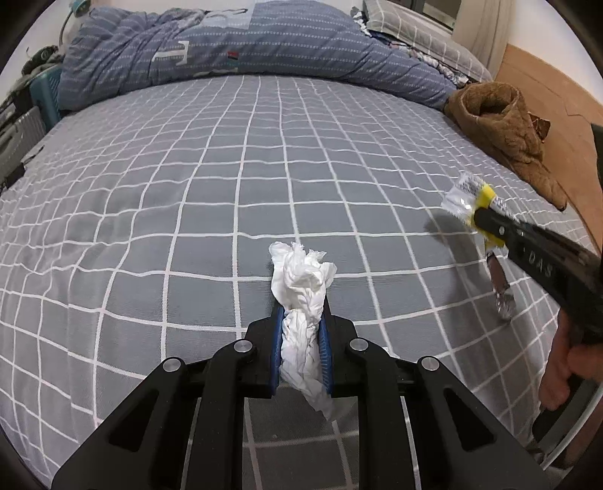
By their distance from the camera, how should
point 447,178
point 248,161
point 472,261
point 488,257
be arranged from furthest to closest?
point 447,178 → point 248,161 → point 472,261 → point 488,257

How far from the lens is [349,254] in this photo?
17.7 centimetres

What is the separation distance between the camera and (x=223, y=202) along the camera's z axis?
193 mm

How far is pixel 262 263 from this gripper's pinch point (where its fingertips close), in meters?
0.048

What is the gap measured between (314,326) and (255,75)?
0.753 metres

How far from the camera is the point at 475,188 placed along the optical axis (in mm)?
155

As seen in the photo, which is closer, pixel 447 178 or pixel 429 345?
pixel 429 345

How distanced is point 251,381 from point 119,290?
130mm

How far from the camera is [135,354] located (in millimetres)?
105

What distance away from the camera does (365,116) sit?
41.4 cm

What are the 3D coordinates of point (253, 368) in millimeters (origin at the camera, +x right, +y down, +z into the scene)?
(-15, 39, 67)

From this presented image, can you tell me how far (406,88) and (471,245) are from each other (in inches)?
27.32

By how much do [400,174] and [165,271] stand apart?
27.8 centimetres

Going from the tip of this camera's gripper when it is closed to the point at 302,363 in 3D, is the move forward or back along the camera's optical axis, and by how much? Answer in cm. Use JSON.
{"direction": "back", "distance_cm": 5.0}

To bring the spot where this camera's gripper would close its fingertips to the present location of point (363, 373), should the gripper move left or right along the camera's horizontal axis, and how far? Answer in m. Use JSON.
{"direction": "right", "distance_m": 0.020}

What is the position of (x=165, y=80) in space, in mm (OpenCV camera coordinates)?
(-428, -536, 503)

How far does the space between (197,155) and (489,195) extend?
30.4 cm

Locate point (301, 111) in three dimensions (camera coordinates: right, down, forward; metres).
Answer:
(0.005, -0.252, 0.378)

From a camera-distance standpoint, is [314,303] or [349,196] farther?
[349,196]

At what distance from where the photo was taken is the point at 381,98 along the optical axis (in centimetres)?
55.8

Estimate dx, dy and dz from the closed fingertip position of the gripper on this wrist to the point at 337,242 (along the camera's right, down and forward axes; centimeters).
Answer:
(3.0, -3.9, 5.2)

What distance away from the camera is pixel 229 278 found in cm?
15.2

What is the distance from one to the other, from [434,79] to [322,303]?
0.920 meters

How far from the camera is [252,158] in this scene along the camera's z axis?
0.801 feet

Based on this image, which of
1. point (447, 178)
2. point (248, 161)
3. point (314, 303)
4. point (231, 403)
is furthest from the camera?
point (447, 178)

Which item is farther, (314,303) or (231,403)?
(314,303)

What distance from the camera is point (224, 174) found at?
22.0cm
